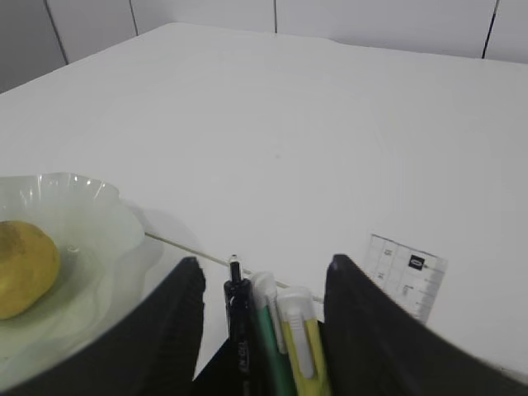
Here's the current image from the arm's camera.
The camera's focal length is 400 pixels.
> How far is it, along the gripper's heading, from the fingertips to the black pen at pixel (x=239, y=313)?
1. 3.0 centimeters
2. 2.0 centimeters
1. 3.0 centimeters
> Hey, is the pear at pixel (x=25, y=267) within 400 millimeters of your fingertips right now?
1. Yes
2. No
1. Yes
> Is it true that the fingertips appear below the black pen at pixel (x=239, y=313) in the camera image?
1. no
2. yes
1. no
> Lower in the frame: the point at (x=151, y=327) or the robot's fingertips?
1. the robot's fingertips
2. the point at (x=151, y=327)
2. the point at (x=151, y=327)
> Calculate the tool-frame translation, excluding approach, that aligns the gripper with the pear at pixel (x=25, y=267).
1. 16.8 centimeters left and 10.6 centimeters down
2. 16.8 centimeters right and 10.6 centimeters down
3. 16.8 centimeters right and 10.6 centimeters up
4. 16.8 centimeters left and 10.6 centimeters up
1. 16.8 centimeters left and 10.6 centimeters down
